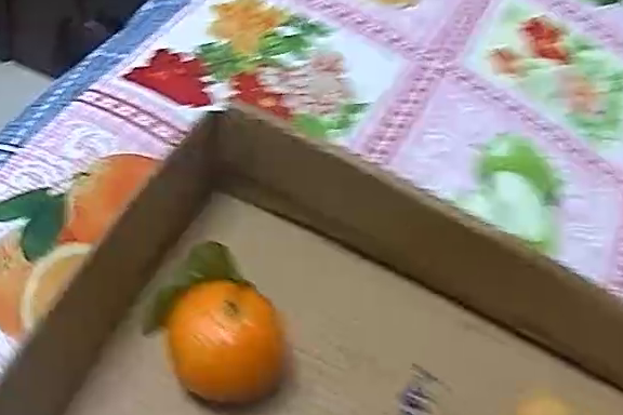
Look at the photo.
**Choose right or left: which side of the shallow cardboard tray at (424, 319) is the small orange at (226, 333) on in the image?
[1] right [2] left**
[2] left

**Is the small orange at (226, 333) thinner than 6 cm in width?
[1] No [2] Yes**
[2] Yes

